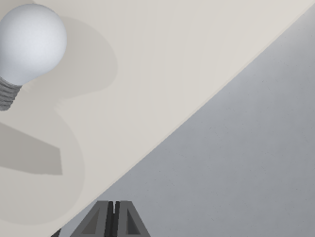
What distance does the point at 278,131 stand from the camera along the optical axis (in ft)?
3.579

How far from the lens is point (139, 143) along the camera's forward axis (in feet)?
0.494

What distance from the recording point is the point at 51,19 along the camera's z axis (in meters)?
0.110

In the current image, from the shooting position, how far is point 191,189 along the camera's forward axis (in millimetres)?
1156

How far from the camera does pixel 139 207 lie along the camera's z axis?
3.856ft
